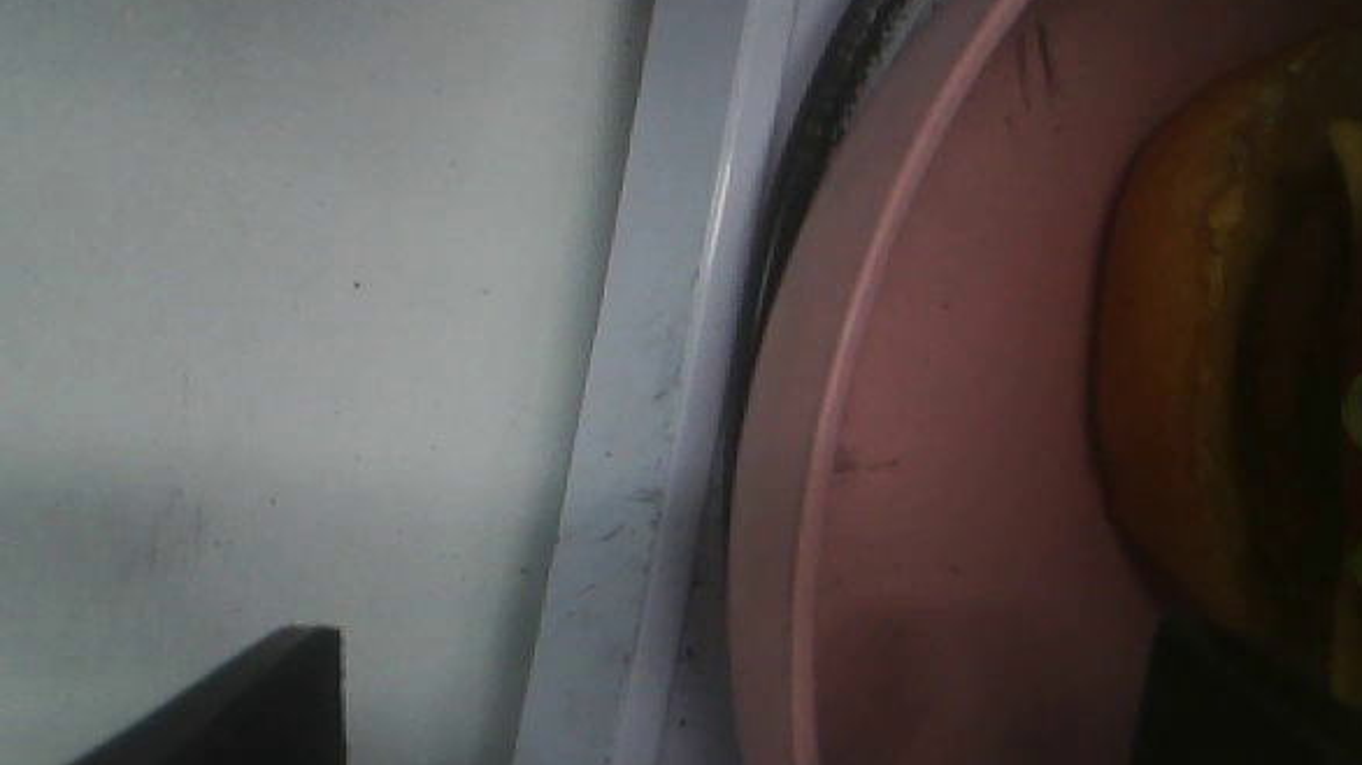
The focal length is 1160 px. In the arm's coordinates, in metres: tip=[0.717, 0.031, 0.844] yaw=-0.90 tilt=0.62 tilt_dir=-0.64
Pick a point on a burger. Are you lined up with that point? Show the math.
Burger: at (1293, 305)
Spot straight below the gripper: (410, 489)
Gap right in the image ≈ 0.110 m
Gap up in the image ≈ 0.034 m
Image right, in the arm's axes = (cos(yaw), sin(yaw)) = (cos(-0.90), sin(-0.90)) = (0.622, -0.783)
Image up, in the arm's axes = (-sin(yaw), cos(yaw)) = (0.783, 0.622)
Move = gap right · image right + gap up · image up = 0.110 · (0.622, -0.783) + 0.034 · (0.783, 0.622) = (0.095, -0.065) m
Goal = tip + move = (0.717, 0.031) + (0.095, -0.065) = (0.812, -0.034) m
Distance to move = √(0.095² + (-0.065)²) = 0.115 m
Lined up (within 0.02 m)? 0.115 ≥ 0.02, so no
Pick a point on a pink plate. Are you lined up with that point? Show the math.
Pink plate: at (942, 612)
Spot straight below the gripper: (410, 489)
Gap right in the image ≈ 0.071 m
Gap up in the image ≈ -0.019 m
Image right, in the arm's axes = (cos(yaw), sin(yaw)) = (cos(-0.90), sin(-0.90)) = (0.622, -0.783)
Image up, in the arm's axes = (-sin(yaw), cos(yaw)) = (0.783, 0.622)
Move = gap right · image right + gap up · image up = 0.071 · (0.622, -0.783) + (-0.019) · (0.783, 0.622) = (0.029, -0.067) m
Goal = tip + move = (0.717, 0.031) + (0.029, -0.067) = (0.746, -0.036) m
Distance to move = √(0.029² + (-0.067)²) = 0.073 m
Lined up (within 0.02 m)? 0.073 ≥ 0.02, so no
